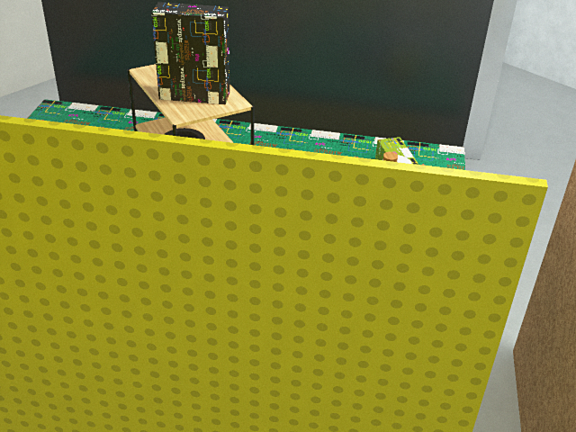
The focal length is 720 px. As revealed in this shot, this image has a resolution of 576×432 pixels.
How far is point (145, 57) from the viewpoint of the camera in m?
2.236

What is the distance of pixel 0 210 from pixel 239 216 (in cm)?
44.3

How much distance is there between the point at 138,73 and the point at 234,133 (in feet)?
1.496

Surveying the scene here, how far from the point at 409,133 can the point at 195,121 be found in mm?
890

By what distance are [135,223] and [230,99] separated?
495mm

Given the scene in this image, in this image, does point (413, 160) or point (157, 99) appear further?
point (413, 160)

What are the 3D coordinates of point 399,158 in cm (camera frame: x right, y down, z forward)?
(27.4, -14.1, 177.7)

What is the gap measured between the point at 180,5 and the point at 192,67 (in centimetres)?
13.0

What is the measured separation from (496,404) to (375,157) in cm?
98.0

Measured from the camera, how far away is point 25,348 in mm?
1523

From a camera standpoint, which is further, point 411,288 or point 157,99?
point 157,99

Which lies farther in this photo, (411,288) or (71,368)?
(71,368)

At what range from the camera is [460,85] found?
211.6 cm

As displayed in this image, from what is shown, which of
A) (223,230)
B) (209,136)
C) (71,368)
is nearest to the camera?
(223,230)

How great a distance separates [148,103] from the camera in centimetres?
233.5

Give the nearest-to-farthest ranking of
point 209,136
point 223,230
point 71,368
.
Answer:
point 223,230 → point 71,368 → point 209,136

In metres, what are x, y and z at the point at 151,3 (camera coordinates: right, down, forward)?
(-0.402, -0.628, 2.124)

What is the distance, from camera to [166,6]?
60.37 inches

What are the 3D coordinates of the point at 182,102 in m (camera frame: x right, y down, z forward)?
(-0.239, -0.257, 1.626)

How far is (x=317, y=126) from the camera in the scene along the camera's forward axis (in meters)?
2.281

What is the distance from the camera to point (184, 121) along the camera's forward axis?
155.7cm

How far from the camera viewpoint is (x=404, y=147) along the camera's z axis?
6.428 ft

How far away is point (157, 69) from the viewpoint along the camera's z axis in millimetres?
1586
